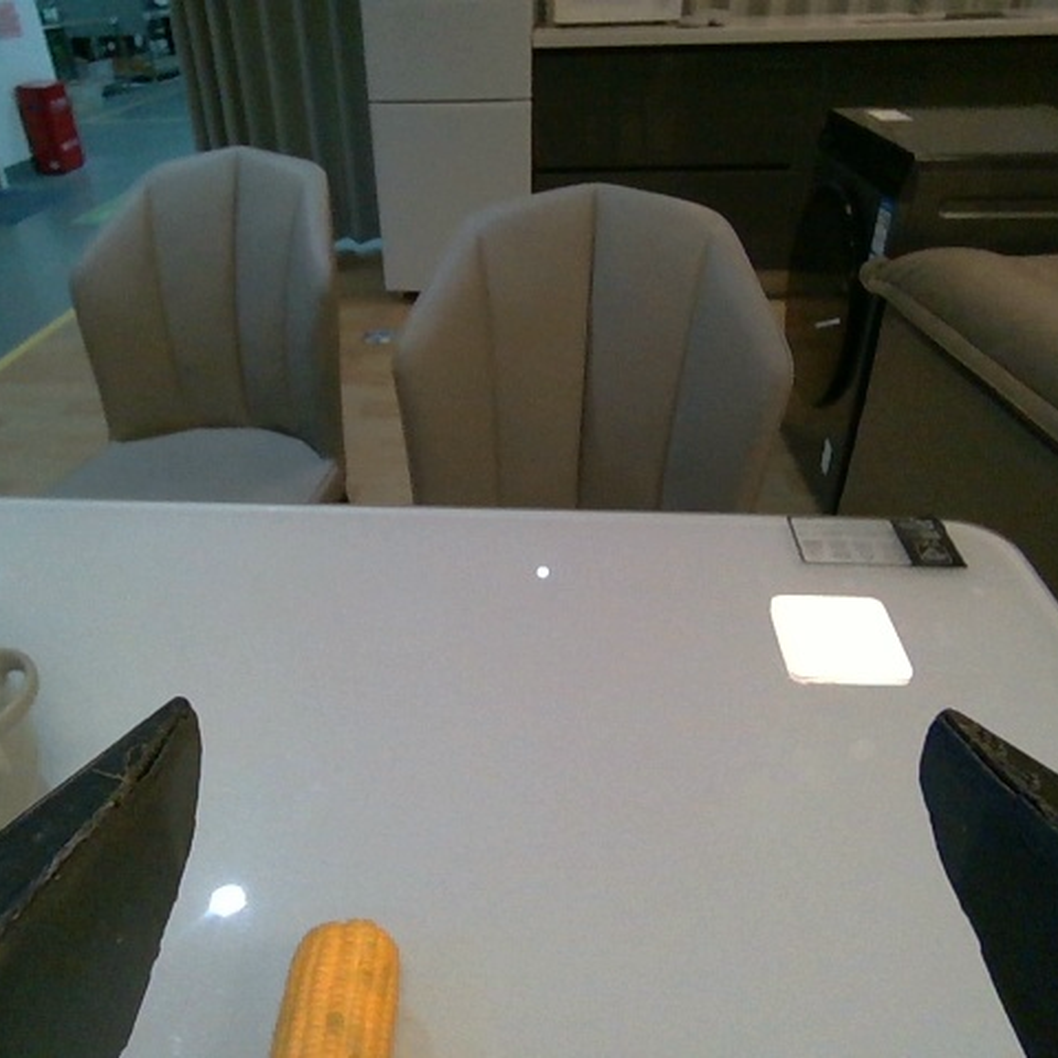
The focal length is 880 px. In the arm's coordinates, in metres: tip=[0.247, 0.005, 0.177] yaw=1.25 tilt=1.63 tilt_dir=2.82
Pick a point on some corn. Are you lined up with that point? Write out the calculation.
Corn: pixel (338, 995)
Going straight down, the gripper lands: below the picture
Gap right in the picture ≈ -0.080 m
Gap up in the picture ≈ 0.168 m
Picture right, in the arm's axes = (cos(yaw), sin(yaw)) = (cos(1.25), sin(1.25)) = (0.315, 0.949)
Picture up, in the arm's axes = (-sin(yaw), cos(yaw)) = (-0.949, 0.315)
Move = gap right × picture right + gap up × picture up = -0.080 × (0.315, 0.949) + 0.168 × (-0.949, 0.315) = (-0.185, -0.023) m
Target = tip + move = (0.247, 0.005) + (-0.185, -0.023) = (0.062, -0.018) m
Length of the move = √((-0.185)² + (-0.023)²) = 0.186 m
Lined up (within 0.02 m)? 0.186 ≥ 0.02, so no
